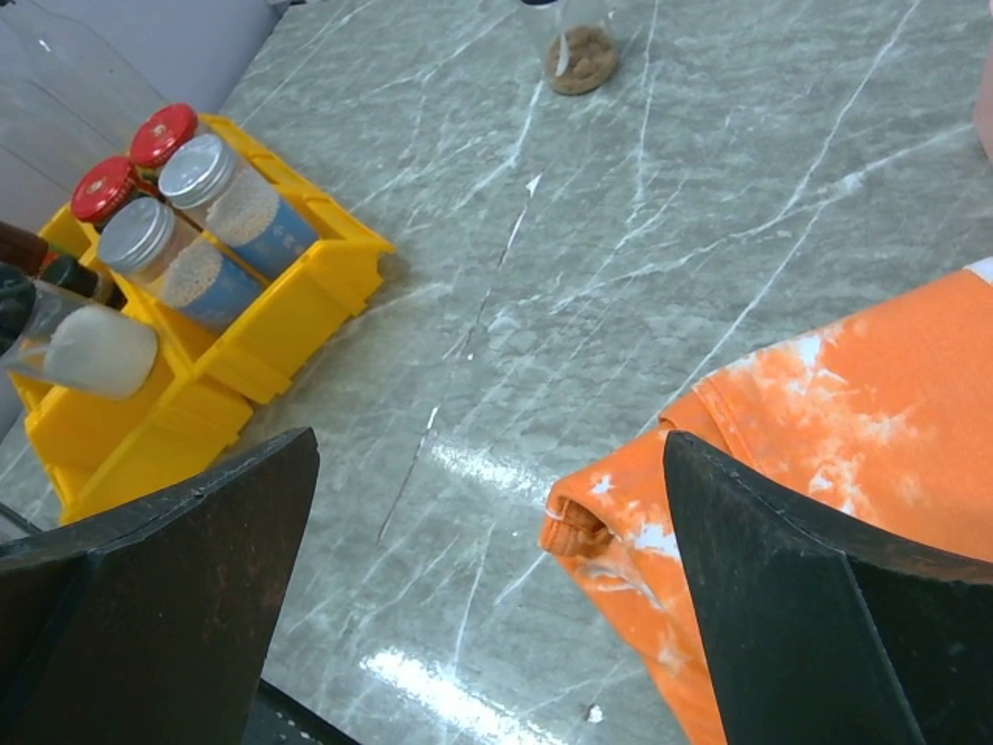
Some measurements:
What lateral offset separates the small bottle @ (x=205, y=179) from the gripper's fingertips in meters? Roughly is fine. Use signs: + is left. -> 0.21
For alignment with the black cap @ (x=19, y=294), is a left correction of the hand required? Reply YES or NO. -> YES
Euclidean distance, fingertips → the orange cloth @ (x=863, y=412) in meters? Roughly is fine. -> 0.23
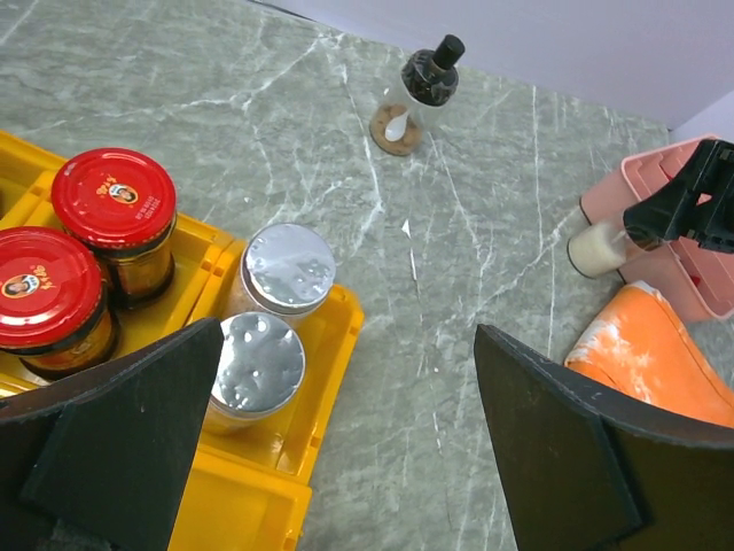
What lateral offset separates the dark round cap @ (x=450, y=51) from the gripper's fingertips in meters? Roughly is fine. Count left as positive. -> -0.08
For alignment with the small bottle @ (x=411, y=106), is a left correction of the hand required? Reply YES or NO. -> NO
